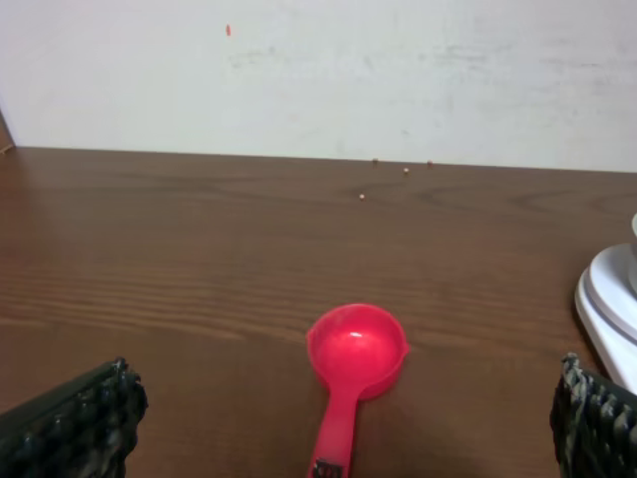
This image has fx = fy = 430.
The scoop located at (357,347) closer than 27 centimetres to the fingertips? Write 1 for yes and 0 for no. 1
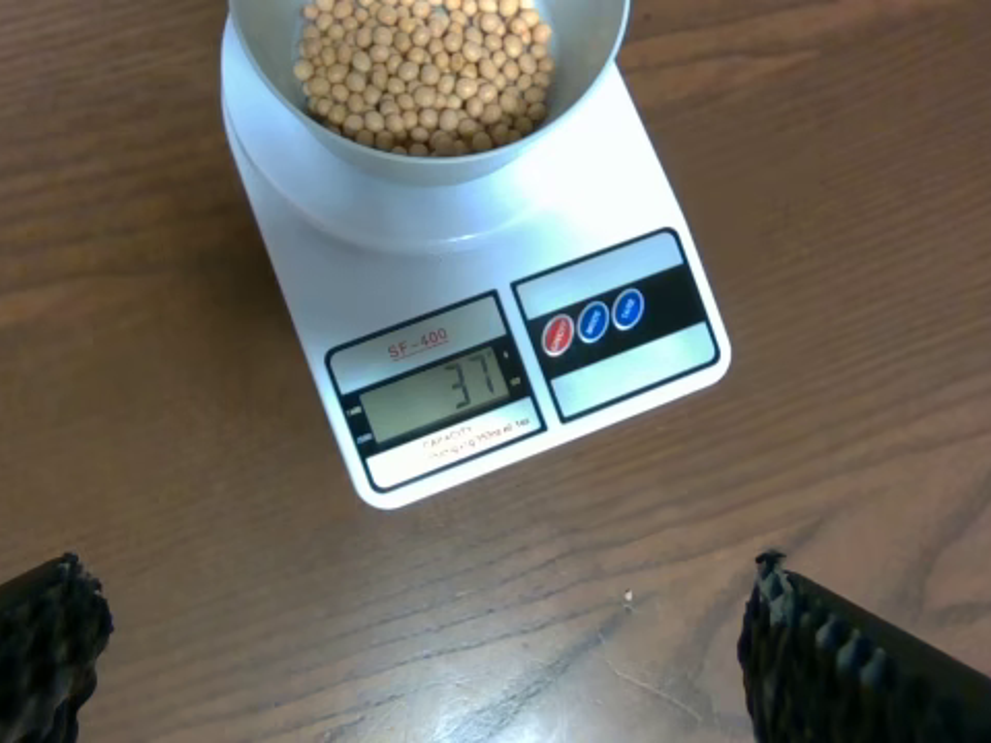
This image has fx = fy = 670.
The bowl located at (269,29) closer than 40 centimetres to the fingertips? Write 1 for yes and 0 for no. 1
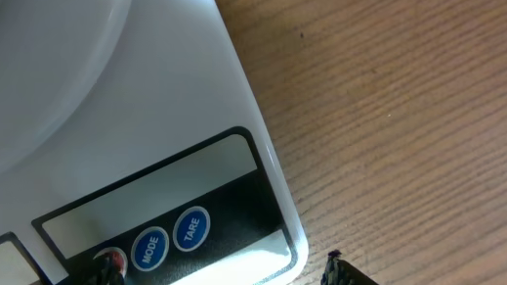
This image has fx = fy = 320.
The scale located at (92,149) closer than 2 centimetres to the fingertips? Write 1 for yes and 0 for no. 0
